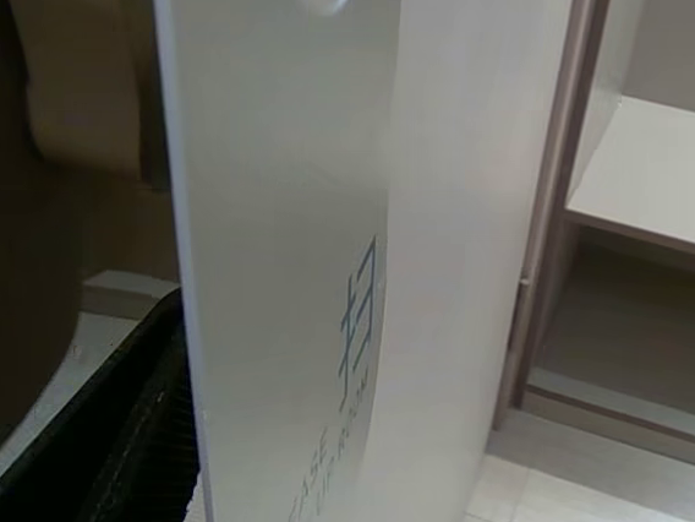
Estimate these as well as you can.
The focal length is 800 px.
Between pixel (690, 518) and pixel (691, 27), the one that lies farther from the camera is pixel (691, 27).
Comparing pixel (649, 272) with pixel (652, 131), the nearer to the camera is pixel (652, 131).
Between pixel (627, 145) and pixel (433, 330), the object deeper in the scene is pixel (627, 145).
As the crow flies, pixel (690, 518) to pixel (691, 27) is 2.8 ft.
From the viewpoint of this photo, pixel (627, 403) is 4.2 ft away.
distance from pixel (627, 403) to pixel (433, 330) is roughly 2.6 ft
